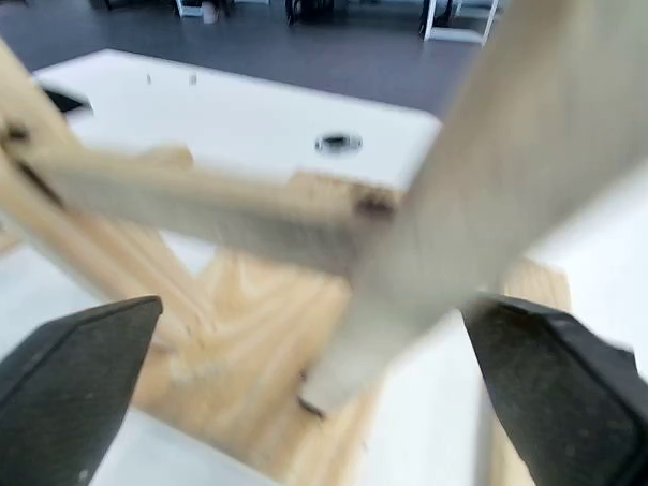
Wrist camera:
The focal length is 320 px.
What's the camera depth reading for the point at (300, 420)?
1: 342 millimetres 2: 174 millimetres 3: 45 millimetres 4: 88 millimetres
2

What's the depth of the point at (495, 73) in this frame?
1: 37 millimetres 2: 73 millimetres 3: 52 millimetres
3

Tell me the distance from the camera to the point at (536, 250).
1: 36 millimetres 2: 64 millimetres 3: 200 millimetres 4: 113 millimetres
2

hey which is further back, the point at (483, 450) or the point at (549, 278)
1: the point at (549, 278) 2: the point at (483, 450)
1

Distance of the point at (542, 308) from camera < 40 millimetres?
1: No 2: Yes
1

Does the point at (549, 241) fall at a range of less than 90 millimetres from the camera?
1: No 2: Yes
2

